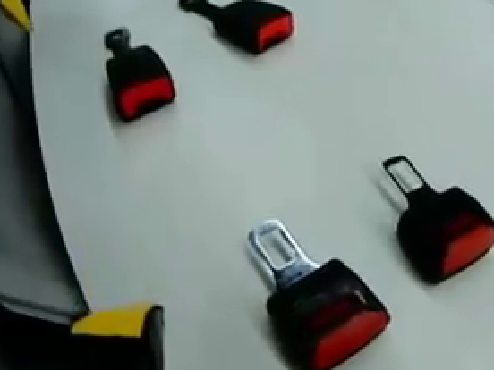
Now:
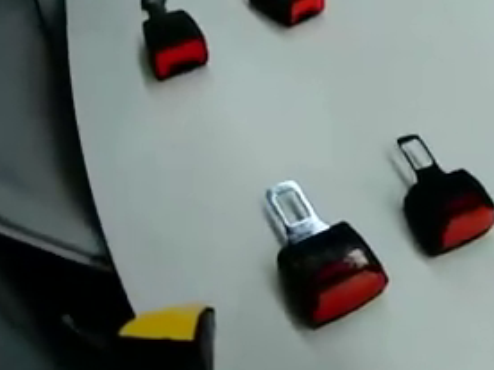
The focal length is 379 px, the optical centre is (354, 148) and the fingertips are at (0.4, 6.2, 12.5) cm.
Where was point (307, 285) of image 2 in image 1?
[302, 331]
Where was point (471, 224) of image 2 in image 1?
[471, 245]
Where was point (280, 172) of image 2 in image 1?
[261, 209]
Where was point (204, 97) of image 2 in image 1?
[175, 135]
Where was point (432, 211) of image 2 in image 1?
[428, 237]
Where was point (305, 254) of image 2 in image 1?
[296, 298]
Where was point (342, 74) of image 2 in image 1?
[317, 98]
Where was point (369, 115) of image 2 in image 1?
[350, 139]
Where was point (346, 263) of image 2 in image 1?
[342, 304]
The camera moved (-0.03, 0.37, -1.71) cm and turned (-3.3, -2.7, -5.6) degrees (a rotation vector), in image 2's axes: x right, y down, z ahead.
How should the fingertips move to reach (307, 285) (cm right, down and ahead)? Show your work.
In image 1: (302, 331)
Lens distortion: too large to triangulate
Depth: about 18.6 cm
Right of the camera: about -2.4 cm
Down from the camera: about 7.1 cm
From the fingertips = (right, down, depth) - fingertips = (-2.4, 7.1, 18.6) - (0.4, 6.2, 12.5) = (-2.8, 0.9, 6.1) cm
Between the fingers? no
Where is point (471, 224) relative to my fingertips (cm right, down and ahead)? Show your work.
In image 1: (471, 245)
Lens distortion: too large to triangulate
Depth: about 22.6 cm
Right of the camera: about 7.4 cm
Down from the camera: about 4.8 cm
From the fingertips = (right, down, depth) - fingertips = (7.4, 4.8, 22.6) - (0.4, 6.2, 12.5) = (7.0, -1.4, 10.1) cm
Between the fingers? no
